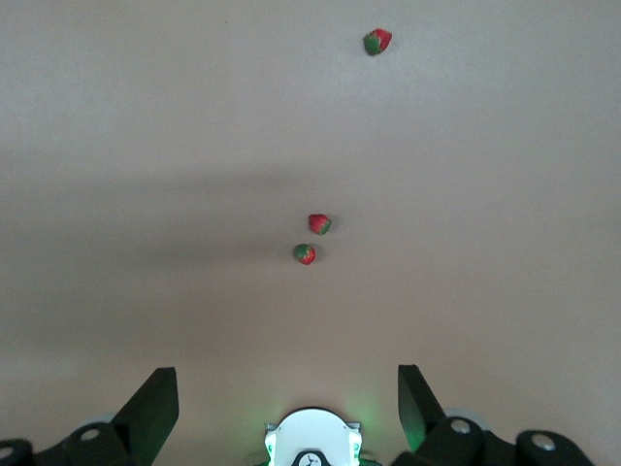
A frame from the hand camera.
Q: The surface at column 406, row 369 and the surface at column 142, row 347: which one is nearer to the camera?
(A) the surface at column 406, row 369
(B) the surface at column 142, row 347
A: (A)
Q: Please report the distance between the lens and the surface at column 528, row 426.
(A) 38.3 centimetres
(B) 73.3 centimetres
A: (B)
Q: I want to know how far the surface at column 406, row 369 is from the surface at column 421, row 193.
(A) 48.1 centimetres
(B) 97.6 centimetres
(C) 23.8 centimetres
(D) 197.8 centimetres
A: (A)
Q: From the camera, how far is the surface at column 468, row 272?
(A) 32.7 centimetres
(B) 63.2 centimetres
A: (B)
